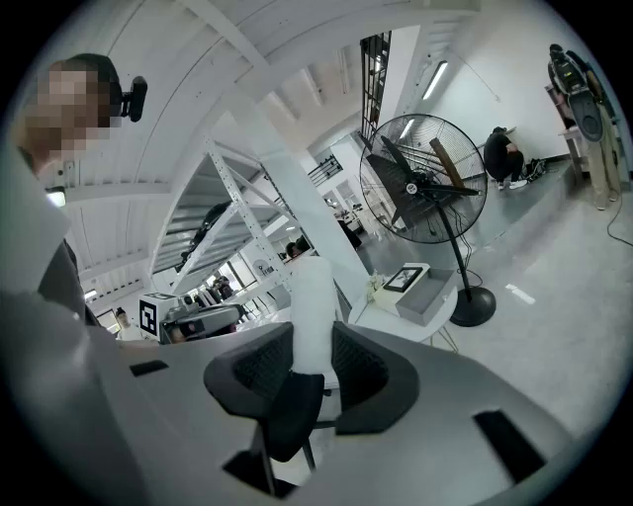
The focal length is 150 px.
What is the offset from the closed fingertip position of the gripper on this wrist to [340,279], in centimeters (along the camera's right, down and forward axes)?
(18.0, 17.5, 98.9)

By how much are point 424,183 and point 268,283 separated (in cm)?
100.8

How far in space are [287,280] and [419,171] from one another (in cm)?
91.6

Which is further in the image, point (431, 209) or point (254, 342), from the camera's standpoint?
point (431, 209)

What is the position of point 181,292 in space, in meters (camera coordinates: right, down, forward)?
(-1.550, 0.492, 1.306)

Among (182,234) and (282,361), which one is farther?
(182,234)

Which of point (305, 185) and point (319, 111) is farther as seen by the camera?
point (319, 111)

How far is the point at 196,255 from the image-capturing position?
2.705 ft

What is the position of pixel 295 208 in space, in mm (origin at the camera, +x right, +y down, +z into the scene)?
(-164, -300, 1059)

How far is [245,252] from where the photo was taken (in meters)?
6.083

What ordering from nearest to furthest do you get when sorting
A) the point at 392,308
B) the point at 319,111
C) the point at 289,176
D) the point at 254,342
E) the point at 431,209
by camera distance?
the point at 254,342 → the point at 392,308 → the point at 431,209 → the point at 289,176 → the point at 319,111

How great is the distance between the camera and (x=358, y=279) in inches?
42.72

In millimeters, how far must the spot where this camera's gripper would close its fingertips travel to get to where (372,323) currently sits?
576

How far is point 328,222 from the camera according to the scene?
1.062 meters

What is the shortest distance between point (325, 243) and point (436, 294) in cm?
75.5

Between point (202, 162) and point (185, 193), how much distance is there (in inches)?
10.62

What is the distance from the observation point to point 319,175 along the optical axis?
5467 millimetres

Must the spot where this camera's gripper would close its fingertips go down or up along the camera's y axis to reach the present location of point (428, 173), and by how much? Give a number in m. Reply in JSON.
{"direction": "up", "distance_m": 0.466}

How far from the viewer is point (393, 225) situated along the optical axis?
1.028m

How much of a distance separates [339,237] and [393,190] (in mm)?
490

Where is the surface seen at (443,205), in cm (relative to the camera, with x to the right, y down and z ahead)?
(72.5, -25.3, 68.8)

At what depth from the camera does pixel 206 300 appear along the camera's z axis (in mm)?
1820

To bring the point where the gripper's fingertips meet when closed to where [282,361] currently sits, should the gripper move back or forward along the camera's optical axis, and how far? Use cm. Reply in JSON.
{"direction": "back", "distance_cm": 2.2}

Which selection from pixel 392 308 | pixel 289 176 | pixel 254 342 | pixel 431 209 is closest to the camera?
pixel 254 342

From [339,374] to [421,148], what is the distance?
92.9 cm

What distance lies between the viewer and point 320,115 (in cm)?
463.5

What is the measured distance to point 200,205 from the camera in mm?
988
